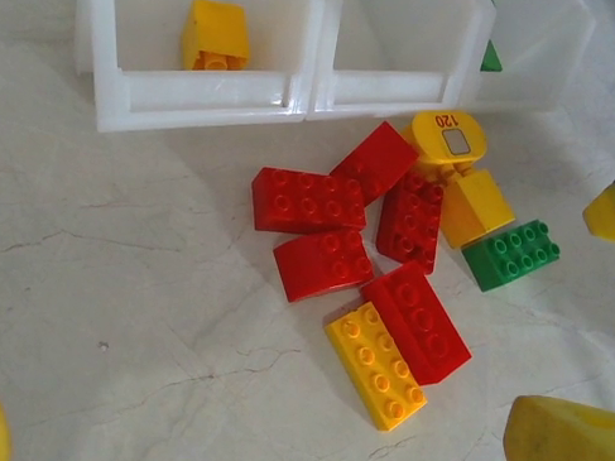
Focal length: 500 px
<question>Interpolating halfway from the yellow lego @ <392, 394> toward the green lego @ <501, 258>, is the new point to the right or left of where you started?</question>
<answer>right</answer>
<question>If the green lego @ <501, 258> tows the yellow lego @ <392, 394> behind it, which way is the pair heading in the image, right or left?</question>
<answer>right</answer>
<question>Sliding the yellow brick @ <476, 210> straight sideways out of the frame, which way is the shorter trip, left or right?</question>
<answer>right</answer>
